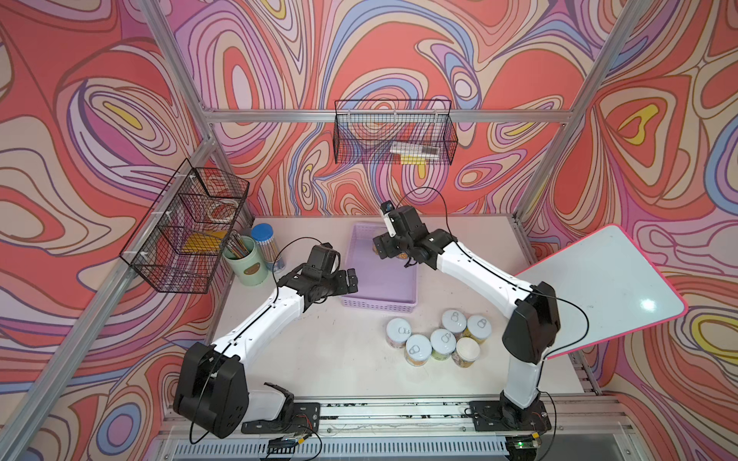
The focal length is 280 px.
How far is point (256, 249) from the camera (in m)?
0.939
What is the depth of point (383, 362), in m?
0.846
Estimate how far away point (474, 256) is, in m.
0.568
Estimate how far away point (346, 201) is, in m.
1.206
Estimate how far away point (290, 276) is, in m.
0.610
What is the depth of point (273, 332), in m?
0.507
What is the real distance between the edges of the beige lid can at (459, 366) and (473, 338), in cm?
8.8
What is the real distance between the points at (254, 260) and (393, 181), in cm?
60.5
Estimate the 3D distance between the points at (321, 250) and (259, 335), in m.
0.239
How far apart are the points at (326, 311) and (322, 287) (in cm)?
34.4
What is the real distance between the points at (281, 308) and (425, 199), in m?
0.840
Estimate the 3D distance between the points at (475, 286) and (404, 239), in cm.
21.5
